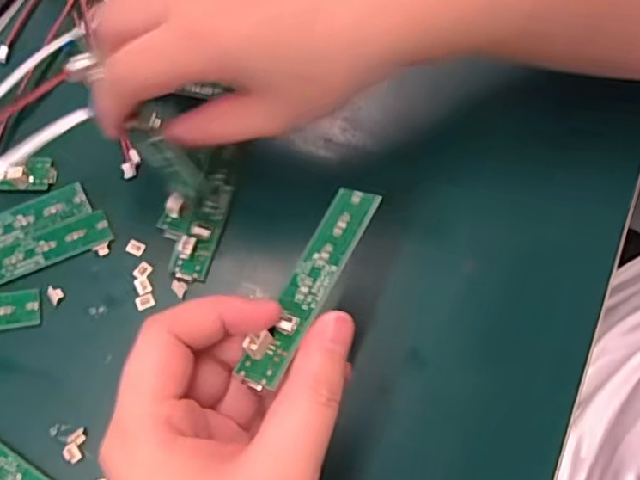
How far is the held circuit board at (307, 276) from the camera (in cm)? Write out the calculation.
Endpoints: (360, 191), (248, 386)
Real span ≈ 8.0 cm
Apparent span = √((360 − 248)² + (386 − 191)²) = 225 px
Focal length ≈ 610 px
Distance from the camera = focal length × real span ÷ apparent span = 610 × 8.0 ÷ 225 = 21.7 cm
